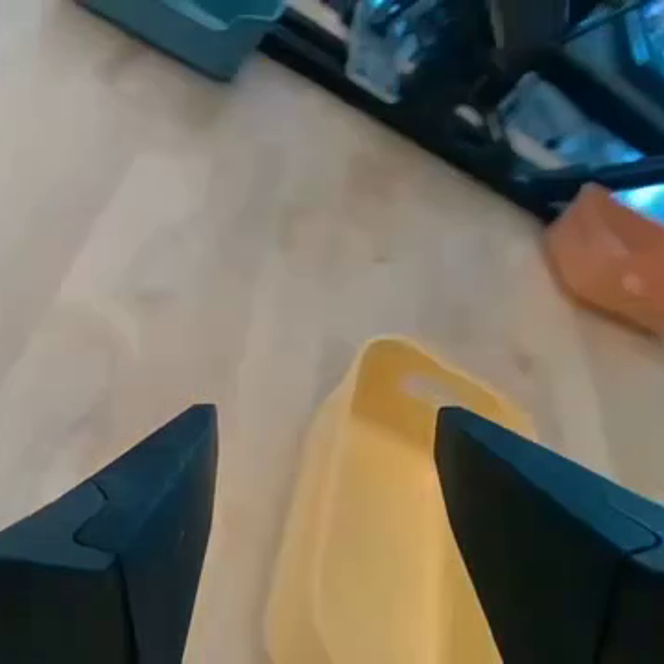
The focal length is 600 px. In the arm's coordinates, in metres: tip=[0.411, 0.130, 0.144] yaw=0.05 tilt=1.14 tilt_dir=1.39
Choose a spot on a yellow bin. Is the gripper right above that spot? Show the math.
Yellow bin: at (371, 602)
Spot straight below the gripper: (115, 646)
Offset right in the image ≈ 0.108 m
Offset up in the image ≈ 0.031 m
Image right, in the arm's axes = (cos(yaw), sin(yaw)) = (cos(0.05), sin(0.05)) = (0.999, 0.050)
Image up, in the arm's axes = (-sin(yaw), cos(yaw)) = (-0.050, 0.999)
Move = offset right × image right + offset up × image up = 0.108 × (0.999, 0.050) + 0.031 × (-0.050, 0.999) = (0.106, 0.036) m
Target = tip + move = (0.411, 0.130) + (0.106, 0.036) = (0.517, 0.166) m
Distance to move = √(0.106² + 0.036²) = 0.112 m
Lined up (within 0.02 m)? 0.112 ≥ 0.02, so no
